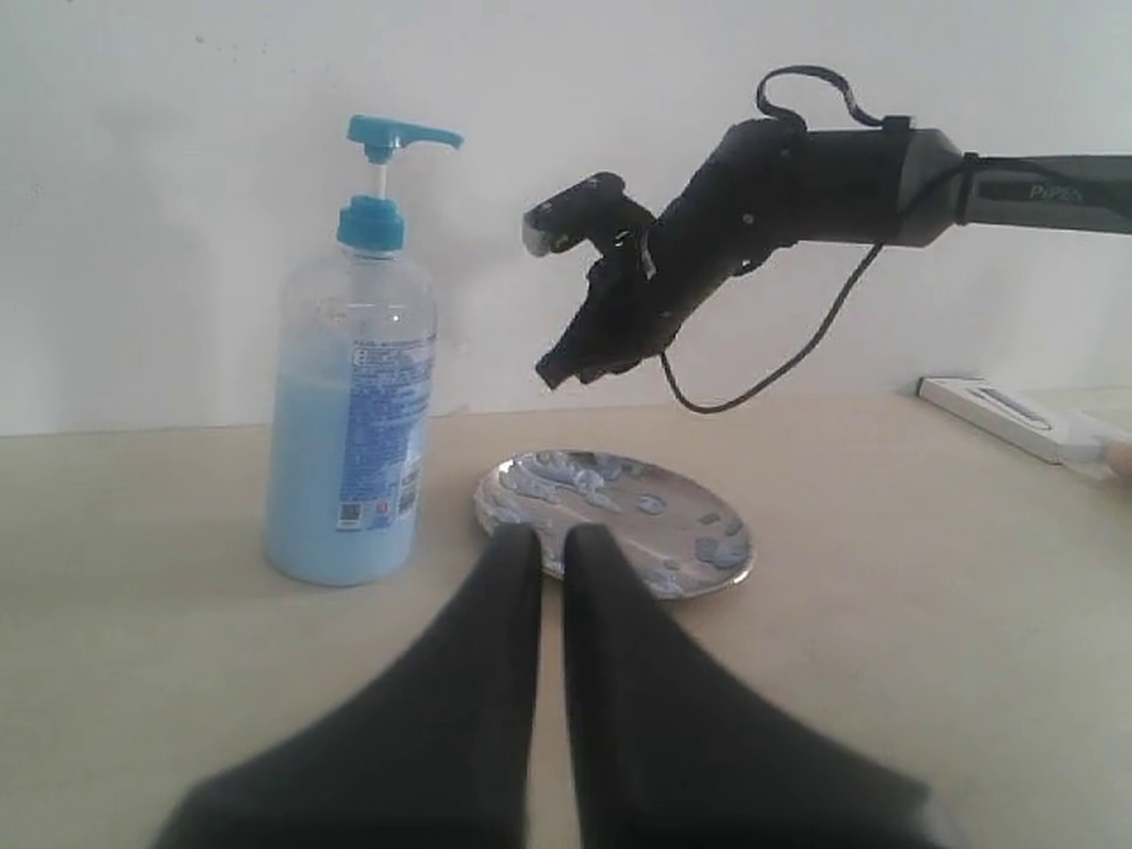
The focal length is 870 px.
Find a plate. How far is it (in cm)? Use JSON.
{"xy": [692, 515], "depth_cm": 65.3}
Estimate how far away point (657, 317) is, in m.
0.53
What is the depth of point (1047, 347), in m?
1.21
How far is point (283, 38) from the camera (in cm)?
60.6
